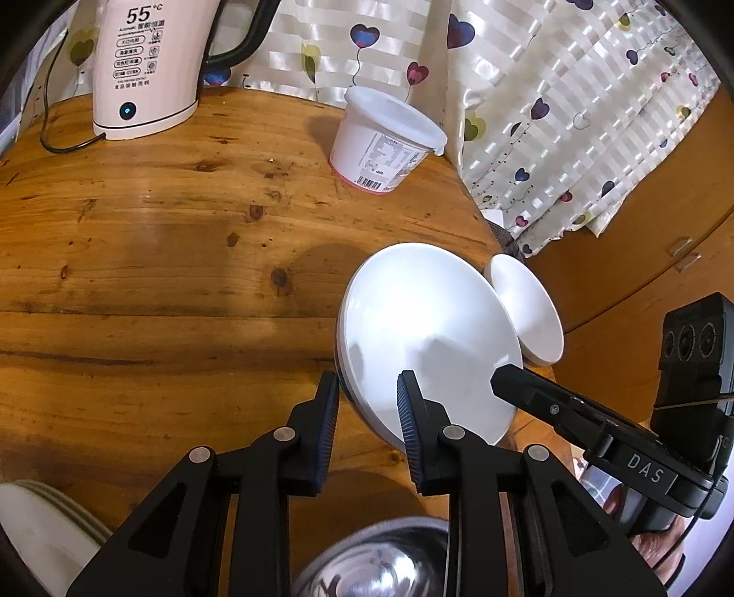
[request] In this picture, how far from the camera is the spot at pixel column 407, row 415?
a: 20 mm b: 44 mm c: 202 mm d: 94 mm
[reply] d
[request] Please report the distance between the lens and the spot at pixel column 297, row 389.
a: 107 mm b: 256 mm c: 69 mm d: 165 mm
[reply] d
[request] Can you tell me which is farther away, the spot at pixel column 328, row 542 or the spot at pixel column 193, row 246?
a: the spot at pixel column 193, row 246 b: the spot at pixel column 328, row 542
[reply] a
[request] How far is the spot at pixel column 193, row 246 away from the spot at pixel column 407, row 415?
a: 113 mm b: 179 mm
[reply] b
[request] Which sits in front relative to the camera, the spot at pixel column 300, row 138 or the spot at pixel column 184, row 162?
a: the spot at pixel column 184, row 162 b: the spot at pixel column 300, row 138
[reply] a
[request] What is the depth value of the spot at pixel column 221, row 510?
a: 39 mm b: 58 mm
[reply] b
